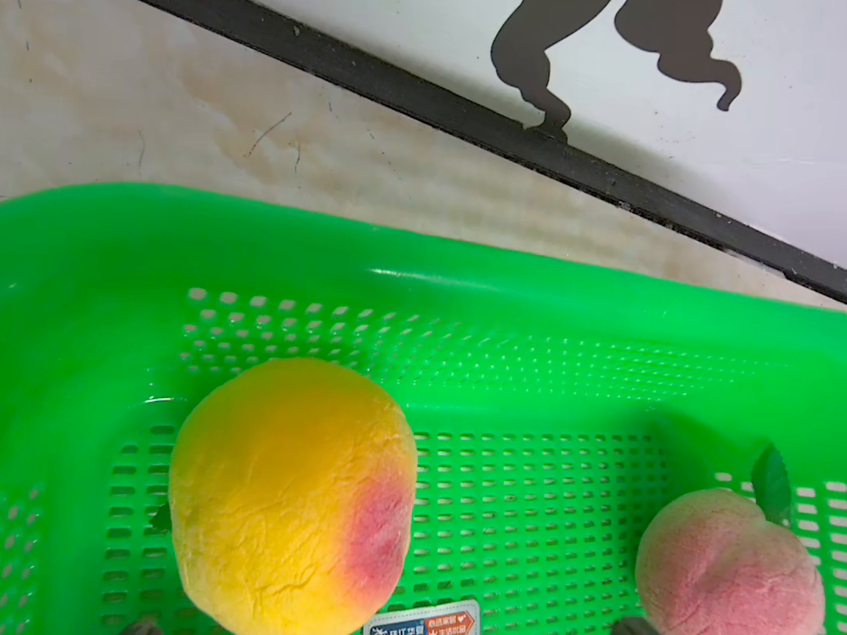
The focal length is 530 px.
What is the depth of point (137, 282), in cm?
11.3
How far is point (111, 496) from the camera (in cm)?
17.8
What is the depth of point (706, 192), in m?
0.34
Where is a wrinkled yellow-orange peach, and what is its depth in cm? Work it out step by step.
Pixel: (293, 462)
Opposite edges: (168, 499), (412, 504)
Size in the image = √((412 - 168)² + (504 - 499)²) = 244 px
Real size ≈ 6.5 cm
Depth = focal length × real size / size in the image = 530 × 6.5 / 244 = 14.1 cm
